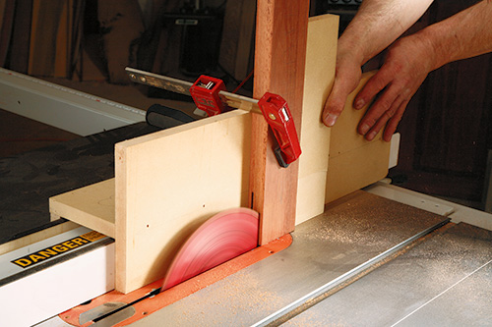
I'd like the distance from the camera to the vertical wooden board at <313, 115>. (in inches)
Roughly 53.2 inches
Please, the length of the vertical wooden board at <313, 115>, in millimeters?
Roughly 294 millimeters
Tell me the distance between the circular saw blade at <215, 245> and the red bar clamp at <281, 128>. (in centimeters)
Roughly 17.7 centimeters
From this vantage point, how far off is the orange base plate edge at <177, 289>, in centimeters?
Roughly 119.5 centimeters
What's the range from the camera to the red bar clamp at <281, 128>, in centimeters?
Roughly 123.7 centimeters
